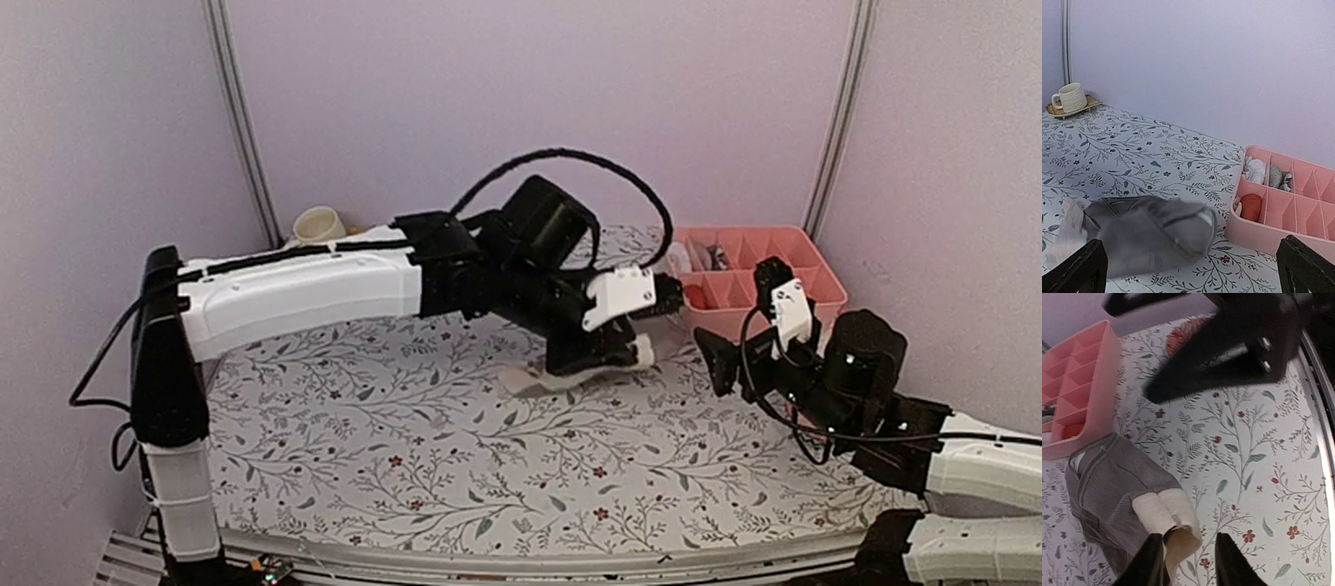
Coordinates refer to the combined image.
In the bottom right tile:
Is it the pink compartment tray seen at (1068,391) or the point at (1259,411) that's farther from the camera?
The pink compartment tray seen at (1068,391).
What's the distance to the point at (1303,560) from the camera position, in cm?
Approx. 22.5 cm.
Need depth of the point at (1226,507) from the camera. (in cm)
Approx. 28.3 cm.
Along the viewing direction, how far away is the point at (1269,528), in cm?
Approx. 25.5 cm.
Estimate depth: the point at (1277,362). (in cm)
Approx. 9.7 cm.
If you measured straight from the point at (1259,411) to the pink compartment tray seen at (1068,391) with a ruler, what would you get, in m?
Approx. 0.396 m.
